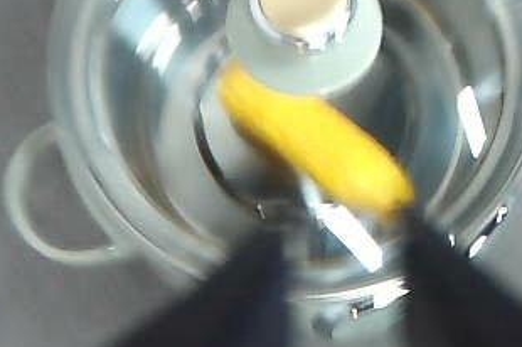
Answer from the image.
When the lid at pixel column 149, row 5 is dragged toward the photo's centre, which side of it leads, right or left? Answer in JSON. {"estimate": "right"}
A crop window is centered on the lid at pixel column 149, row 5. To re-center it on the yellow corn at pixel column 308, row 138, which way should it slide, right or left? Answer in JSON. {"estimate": "right"}
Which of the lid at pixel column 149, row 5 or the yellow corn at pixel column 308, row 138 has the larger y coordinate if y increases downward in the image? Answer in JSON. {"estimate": "the yellow corn"}
